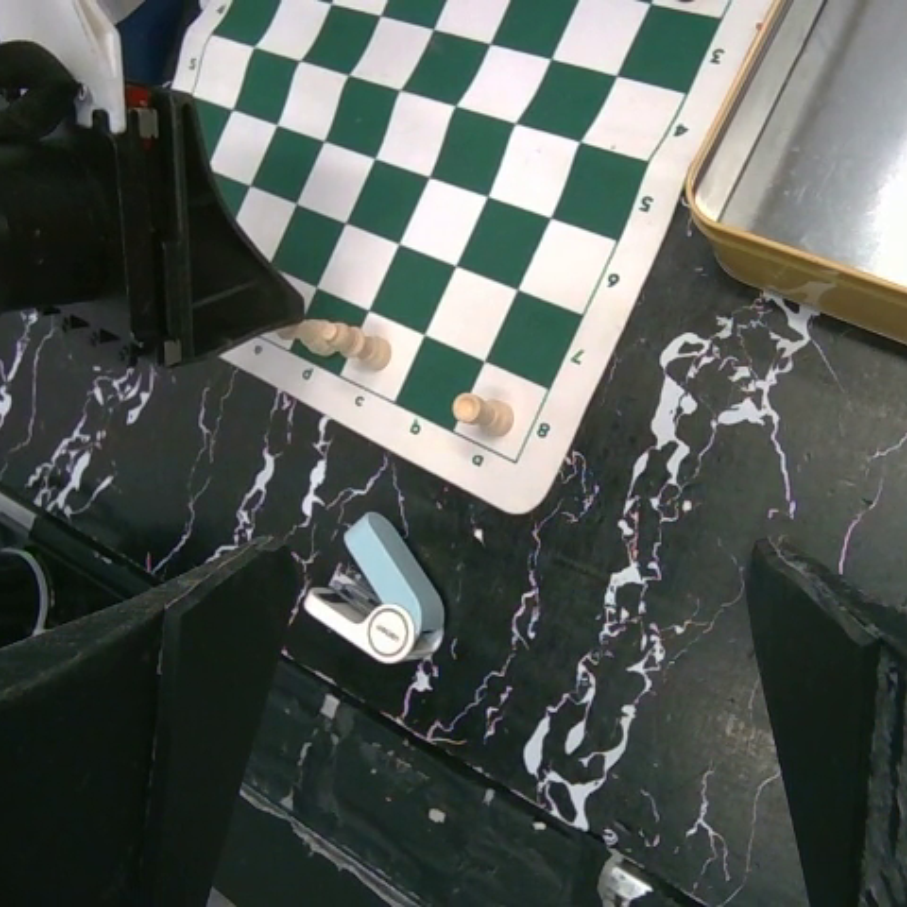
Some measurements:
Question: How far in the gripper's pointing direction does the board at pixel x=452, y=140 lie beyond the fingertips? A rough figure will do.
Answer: about 31cm

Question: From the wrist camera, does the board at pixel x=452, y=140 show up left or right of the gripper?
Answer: left

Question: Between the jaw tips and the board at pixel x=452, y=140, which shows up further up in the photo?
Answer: the board at pixel x=452, y=140

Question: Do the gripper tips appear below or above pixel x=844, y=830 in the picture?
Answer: above

